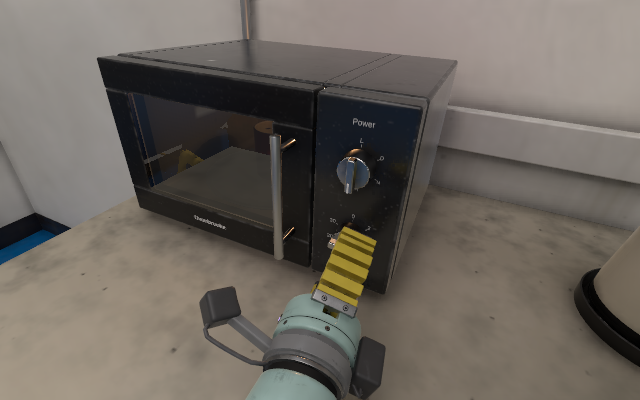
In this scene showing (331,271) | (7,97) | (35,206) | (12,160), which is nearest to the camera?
(331,271)

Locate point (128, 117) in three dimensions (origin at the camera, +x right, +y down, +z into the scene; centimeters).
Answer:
(-28.8, -12.4, 49.2)

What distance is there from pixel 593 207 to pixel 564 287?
9.68 inches

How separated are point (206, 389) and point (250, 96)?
32.3 centimetres

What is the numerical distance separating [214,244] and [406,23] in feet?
1.821

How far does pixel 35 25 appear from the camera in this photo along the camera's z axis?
1.116m

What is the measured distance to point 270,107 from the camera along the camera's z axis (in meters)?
0.377

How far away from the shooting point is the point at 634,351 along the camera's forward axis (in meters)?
0.379

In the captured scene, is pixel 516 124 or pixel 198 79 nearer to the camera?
pixel 198 79

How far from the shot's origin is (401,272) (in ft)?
1.638

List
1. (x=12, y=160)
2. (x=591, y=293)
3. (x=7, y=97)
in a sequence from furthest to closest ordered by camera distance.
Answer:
(x=12, y=160), (x=7, y=97), (x=591, y=293)

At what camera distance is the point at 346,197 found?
0.390 metres

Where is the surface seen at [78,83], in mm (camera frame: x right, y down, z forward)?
(-859, -414, 1161)

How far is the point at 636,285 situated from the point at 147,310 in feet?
1.951

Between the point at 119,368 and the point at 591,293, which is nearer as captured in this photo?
the point at 119,368

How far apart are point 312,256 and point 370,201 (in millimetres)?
133

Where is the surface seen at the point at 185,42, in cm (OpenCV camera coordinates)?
(-36.6, -42.8, 88.7)

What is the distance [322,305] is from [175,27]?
2.997ft

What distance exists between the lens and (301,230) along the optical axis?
44.6cm

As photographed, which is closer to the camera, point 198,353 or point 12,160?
point 198,353

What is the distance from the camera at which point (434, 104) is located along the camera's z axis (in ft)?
1.259

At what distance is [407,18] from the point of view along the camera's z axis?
25.21 inches

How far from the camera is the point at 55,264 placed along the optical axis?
48.3 cm
